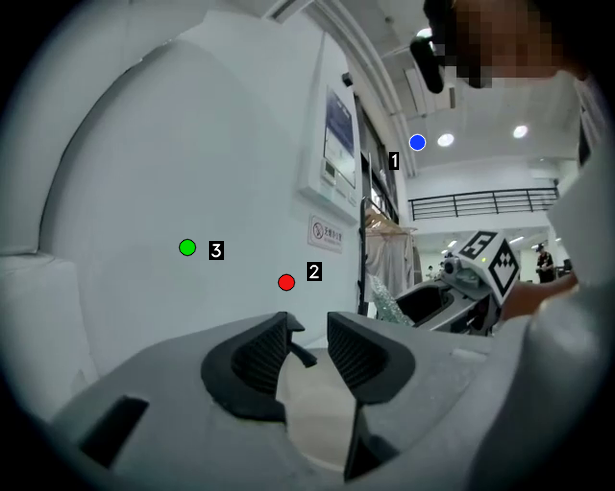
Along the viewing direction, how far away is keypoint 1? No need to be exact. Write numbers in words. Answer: three hundred sixty-seven centimetres
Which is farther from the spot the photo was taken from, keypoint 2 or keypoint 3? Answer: keypoint 2
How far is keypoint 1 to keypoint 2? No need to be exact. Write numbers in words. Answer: six hundred seventeen centimetres
